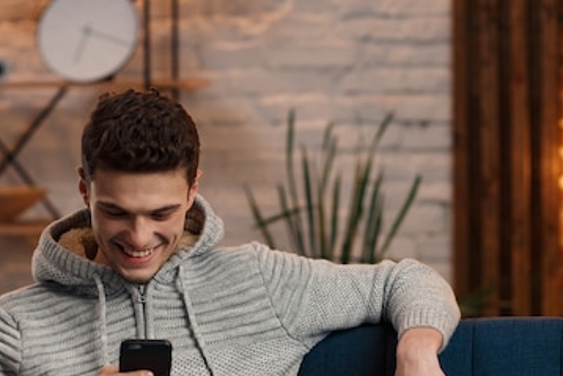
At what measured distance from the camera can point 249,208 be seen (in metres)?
4.28

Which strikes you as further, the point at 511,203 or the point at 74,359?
the point at 511,203

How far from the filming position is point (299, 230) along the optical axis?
4057 millimetres

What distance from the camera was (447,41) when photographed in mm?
4241

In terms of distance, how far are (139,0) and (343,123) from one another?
2.33ft

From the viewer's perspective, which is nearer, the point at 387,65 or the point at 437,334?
the point at 437,334

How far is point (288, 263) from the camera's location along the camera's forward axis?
2290mm

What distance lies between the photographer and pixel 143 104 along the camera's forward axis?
2.09m

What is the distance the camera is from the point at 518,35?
420cm

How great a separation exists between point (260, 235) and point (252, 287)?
2028 mm

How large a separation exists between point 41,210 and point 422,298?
2.30 metres

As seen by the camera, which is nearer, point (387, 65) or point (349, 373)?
point (349, 373)

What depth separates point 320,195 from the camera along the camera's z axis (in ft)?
13.0

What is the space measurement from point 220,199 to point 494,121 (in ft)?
2.76

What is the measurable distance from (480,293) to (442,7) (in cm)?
87

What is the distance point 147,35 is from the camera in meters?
4.18

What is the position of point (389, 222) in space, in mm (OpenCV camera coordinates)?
(320, 103, 4254)

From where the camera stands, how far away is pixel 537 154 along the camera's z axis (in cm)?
427

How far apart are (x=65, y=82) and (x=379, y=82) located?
92 centimetres

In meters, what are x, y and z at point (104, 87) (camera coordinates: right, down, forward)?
(-0.51, -0.29, 4.15)

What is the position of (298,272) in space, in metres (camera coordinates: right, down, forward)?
(0.03, 0.14, 2.27)
